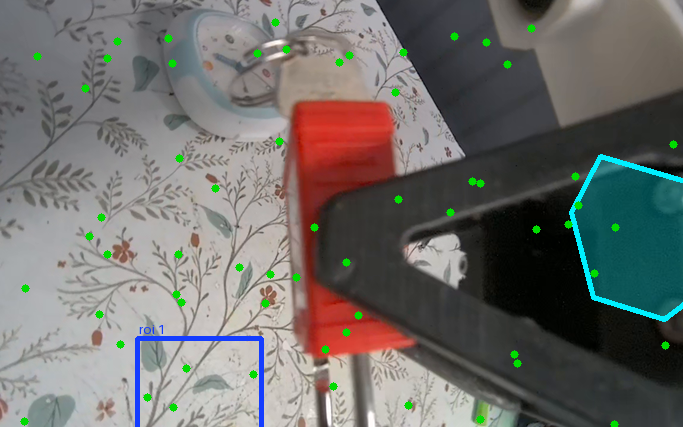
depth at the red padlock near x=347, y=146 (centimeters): 7.7
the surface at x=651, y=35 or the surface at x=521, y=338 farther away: surface at x=651, y=35
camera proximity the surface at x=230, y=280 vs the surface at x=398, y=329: surface at x=398, y=329
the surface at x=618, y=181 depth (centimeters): 8.0
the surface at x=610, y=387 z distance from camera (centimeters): 6.2
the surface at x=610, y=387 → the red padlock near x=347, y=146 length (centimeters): 5.8
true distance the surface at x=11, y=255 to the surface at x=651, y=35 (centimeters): 29.2
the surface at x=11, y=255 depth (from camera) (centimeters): 22.0
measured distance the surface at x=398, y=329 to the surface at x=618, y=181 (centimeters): 5.4
